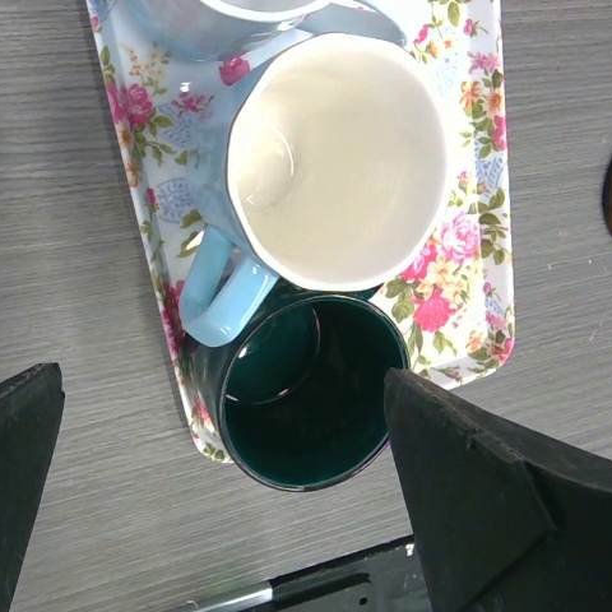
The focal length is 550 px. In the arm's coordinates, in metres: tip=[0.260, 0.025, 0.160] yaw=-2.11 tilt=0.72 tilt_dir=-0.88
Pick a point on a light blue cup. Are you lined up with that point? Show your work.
Light blue cup: pixel (319, 172)
Going straight down, the gripper lands at: (177, 325)
Error right in the picture ~ 0.075 m
Error up in the picture ~ 0.059 m
Picture right, in the arm's axes = (cos(yaw), sin(yaw)) = (cos(-2.11), sin(-2.11)) = (-0.513, -0.858)
Picture up, in the arm's axes = (-sin(yaw), cos(yaw)) = (0.858, -0.513)
Move = error right * picture right + error up * picture up = 0.075 * (-0.513, -0.858) + 0.059 * (0.858, -0.513) = (0.012, -0.095) m
New position = tip + move = (0.260, 0.025) + (0.012, -0.095) = (0.272, -0.070) m
Distance to move = sqrt(0.012**2 + (-0.095)**2) = 0.096 m
Lined up (within 0.02 m)? 0.096 >= 0.02, so no
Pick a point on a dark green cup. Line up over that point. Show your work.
Dark green cup: pixel (292, 381)
Going straight down, the gripper lands at: (177, 325)
Error right in the picture ~ 0.072 m
Error up in the picture ~ -0.048 m
Picture right, in the arm's axes = (cos(yaw), sin(yaw)) = (cos(-2.11), sin(-2.11)) = (-0.513, -0.858)
Picture up, in the arm's axes = (-sin(yaw), cos(yaw)) = (0.858, -0.513)
Move = error right * picture right + error up * picture up = 0.072 * (-0.513, -0.858) + (-0.048) * (0.858, -0.513) = (-0.078, -0.037) m
New position = tip + move = (0.260, 0.025) + (-0.078, -0.037) = (0.182, -0.012) m
Distance to move = sqrt((-0.078)**2 + (-0.037)**2) = 0.086 m
Already lined up (within 0.02 m)? 0.086 >= 0.02, so no
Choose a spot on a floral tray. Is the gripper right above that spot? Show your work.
Floral tray: pixel (446, 300)
Going straight down, the gripper lands at: (177, 325)
Error right in the picture ~ 0.186 m
Error up in the picture ~ -0.015 m, ignoring height (the point only appears above the landing spot because of the viewpoint)
Picture right, in the arm's axes = (cos(yaw), sin(yaw)) = (cos(-2.11), sin(-2.11)) = (-0.513, -0.858)
Picture up, in the arm's axes = (-sin(yaw), cos(yaw)) = (0.858, -0.513)
Move = error right * picture right + error up * picture up = 0.186 * (-0.513, -0.858) + (-0.015) * (0.858, -0.513) = (-0.108, -0.152) m
New position = tip + move = (0.260, 0.025) + (-0.108, -0.152) = (0.152, -0.127) m
Distance to move = sqrt((-0.108)**2 + (-0.152)**2) = 0.186 m
Lined up (within 0.02 m)? 0.186 >= 0.02, so no
